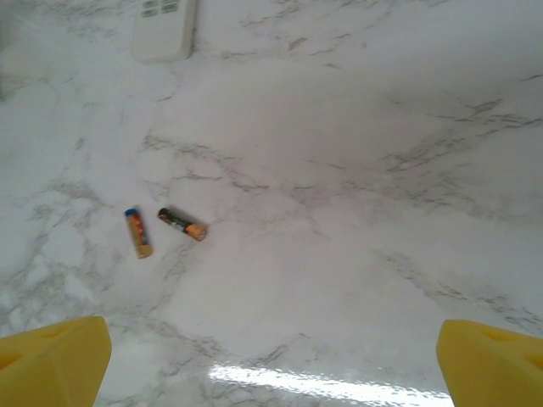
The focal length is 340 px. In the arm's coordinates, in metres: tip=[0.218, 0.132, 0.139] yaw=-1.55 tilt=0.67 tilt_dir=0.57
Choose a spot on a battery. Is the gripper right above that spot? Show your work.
Battery: pixel (197, 231)
Going straight down, the gripper lands at: (351, 288)
Gap right in the image: about -0.111 m
Gap up in the image: about 0.037 m
Image right, in the arm's axes = (cos(yaw), sin(yaw)) = (cos(-1.55), sin(-1.55)) = (0.021, -1.000)
Image up, in the arm's axes = (-sin(yaw), cos(yaw)) = (1.000, 0.021)
Move = gap right * image right + gap up * image up = -0.111 * (0.021, -1.000) + 0.037 * (1.000, 0.021) = (0.035, 0.112) m
Target = tip + move = (0.218, 0.132) + (0.035, 0.112) = (0.253, 0.244) m
Distance to move = sqrt(0.035^2 + 0.112^2) = 0.117 m
Lined up (within 0.02 m)? 0.117 >= 0.02, so no
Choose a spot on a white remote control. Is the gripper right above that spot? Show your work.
White remote control: pixel (165, 21)
Going straight down, the gripper lands at: (351, 288)
Gap right in the image: about -0.141 m
Gap up in the image: about 0.207 m
Image right, in the arm's axes = (cos(yaw), sin(yaw)) = (cos(-1.55), sin(-1.55)) = (0.021, -1.000)
Image up, in the arm's axes = (-sin(yaw), cos(yaw)) = (1.000, 0.021)
Move = gap right * image right + gap up * image up = -0.141 * (0.021, -1.000) + 0.207 * (1.000, 0.021) = (0.204, 0.145) m
Target = tip + move = (0.218, 0.132) + (0.204, 0.145) = (0.422, 0.277) m
Distance to move = sqrt(0.204^2 + 0.145^2) = 0.250 m
Lined up (within 0.02 m)? 0.250 >= 0.02, so no
